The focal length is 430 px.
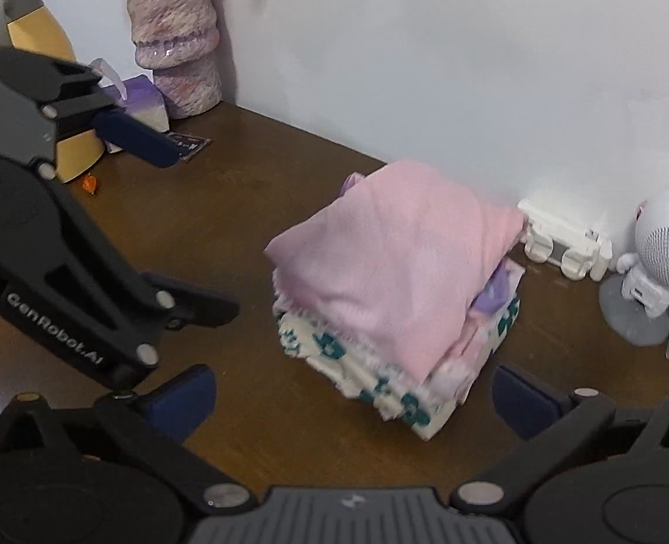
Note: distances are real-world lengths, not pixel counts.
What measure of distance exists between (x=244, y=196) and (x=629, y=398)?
0.431 meters

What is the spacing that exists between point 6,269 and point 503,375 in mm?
152

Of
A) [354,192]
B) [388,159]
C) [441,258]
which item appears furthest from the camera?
[388,159]

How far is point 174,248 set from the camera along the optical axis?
0.422 meters

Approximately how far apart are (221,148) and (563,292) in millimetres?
450

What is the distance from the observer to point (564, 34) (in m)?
0.281

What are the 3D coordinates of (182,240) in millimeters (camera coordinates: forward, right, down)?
(430, -158, -32)

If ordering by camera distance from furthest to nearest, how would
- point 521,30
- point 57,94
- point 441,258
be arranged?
1. point 521,30
2. point 441,258
3. point 57,94

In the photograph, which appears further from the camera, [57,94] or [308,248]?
[308,248]

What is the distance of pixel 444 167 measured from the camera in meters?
0.460

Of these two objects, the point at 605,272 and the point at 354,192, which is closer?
the point at 354,192

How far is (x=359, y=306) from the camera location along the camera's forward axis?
23.2 cm

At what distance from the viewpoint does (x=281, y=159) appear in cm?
51.8

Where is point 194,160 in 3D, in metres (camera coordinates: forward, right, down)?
(0.537, -0.185, -0.146)

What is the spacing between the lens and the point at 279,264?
24.8 cm

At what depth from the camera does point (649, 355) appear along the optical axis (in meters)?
0.298

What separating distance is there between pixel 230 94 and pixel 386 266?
0.569m

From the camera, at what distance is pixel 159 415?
0.310ft

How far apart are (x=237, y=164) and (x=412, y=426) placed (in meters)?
0.378

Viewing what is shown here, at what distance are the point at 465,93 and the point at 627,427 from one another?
0.384 m

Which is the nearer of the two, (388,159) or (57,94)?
(57,94)

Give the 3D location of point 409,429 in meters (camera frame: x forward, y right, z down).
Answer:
(0.282, 0.051, 0.109)

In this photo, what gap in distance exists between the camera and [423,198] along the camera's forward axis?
264mm
